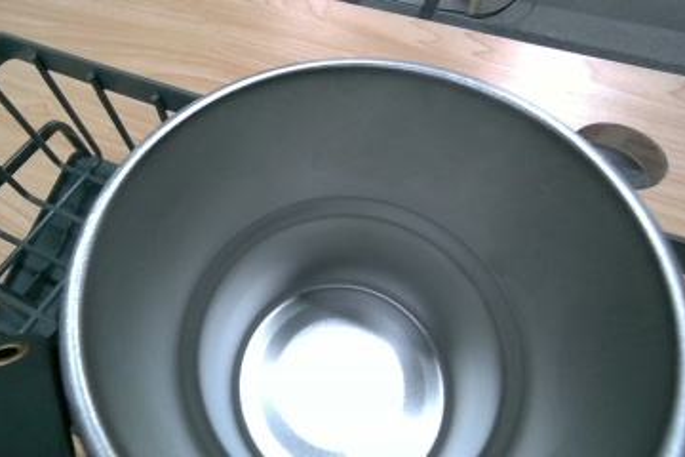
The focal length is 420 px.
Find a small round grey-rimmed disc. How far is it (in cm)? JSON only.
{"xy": [625, 151], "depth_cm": 25.0}
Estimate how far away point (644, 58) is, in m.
1.194
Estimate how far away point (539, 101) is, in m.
0.259
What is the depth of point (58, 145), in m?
0.263
